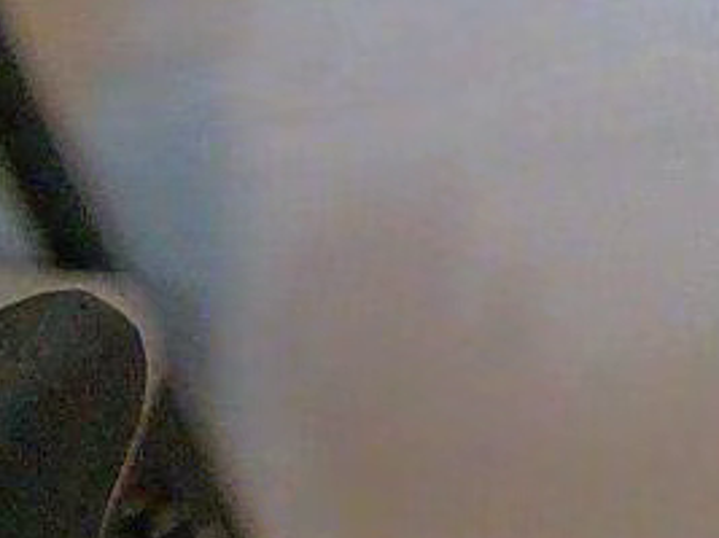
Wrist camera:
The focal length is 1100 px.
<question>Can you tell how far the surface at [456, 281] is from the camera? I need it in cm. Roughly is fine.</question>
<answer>46 centimetres</answer>
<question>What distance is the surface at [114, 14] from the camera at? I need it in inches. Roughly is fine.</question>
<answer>15 inches</answer>
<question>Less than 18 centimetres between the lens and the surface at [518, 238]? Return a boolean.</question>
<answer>false</answer>
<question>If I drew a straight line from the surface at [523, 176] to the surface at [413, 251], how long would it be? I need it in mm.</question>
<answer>59 millimetres</answer>
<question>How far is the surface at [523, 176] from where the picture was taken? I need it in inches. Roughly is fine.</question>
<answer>17 inches</answer>
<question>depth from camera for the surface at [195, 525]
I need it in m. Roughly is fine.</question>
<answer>0.50 metres</answer>
